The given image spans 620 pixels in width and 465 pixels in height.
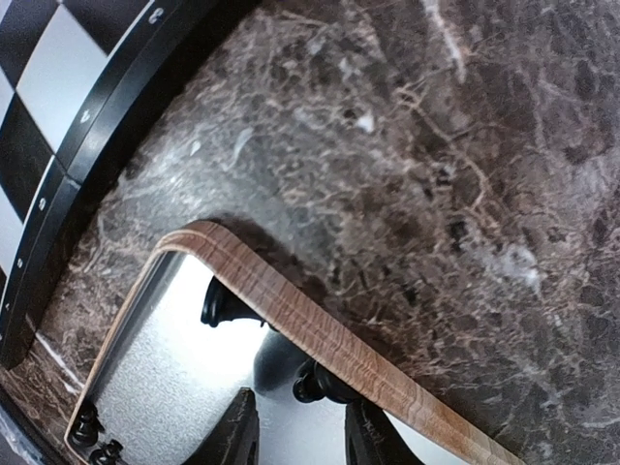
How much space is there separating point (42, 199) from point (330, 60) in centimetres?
9.2

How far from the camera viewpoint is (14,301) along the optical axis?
3.85 inches

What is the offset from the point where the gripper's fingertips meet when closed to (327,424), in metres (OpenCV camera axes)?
(0.009, 0.012, 0.005)

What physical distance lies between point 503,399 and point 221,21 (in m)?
0.137

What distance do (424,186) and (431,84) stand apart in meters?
0.025

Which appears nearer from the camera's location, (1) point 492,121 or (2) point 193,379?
(1) point 492,121

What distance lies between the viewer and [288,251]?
86mm

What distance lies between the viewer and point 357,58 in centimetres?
7.0

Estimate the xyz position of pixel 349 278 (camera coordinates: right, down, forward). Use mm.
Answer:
(13, 12, 85)

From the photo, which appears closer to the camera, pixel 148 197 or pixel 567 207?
pixel 567 207

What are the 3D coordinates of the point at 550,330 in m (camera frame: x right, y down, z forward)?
(0.075, 0.029, 0.077)

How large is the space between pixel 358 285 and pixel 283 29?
68 mm

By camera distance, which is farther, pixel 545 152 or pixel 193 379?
pixel 193 379

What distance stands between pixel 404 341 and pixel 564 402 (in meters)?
0.072

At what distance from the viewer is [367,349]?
8.2 centimetres

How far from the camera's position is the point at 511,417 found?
0.087 metres

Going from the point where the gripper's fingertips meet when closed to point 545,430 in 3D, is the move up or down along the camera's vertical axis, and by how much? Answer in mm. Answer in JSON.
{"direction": "down", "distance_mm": 23}

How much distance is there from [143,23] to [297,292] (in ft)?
0.247

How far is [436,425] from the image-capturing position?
7.8 cm

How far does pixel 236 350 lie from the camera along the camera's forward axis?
0.314ft

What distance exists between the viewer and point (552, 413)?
0.084 metres

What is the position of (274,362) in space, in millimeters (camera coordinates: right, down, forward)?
(-8, 39, 94)

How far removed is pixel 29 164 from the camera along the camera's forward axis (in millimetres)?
78

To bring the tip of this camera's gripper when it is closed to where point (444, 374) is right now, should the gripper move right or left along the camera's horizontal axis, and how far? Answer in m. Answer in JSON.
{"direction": "right", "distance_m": 0.043}

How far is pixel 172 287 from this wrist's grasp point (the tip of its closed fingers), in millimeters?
53
